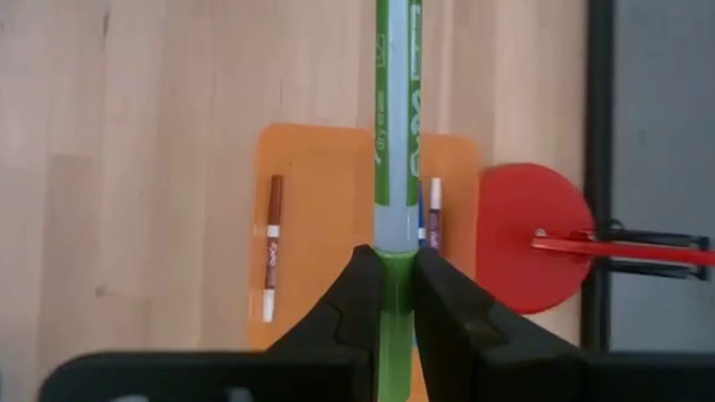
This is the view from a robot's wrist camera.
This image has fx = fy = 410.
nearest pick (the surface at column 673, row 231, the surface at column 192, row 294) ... surface at column 192, row 294
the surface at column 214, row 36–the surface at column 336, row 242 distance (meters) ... 0.223
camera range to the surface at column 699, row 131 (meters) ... 0.439
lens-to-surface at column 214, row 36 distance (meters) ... 0.377
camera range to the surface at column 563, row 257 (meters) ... 0.386
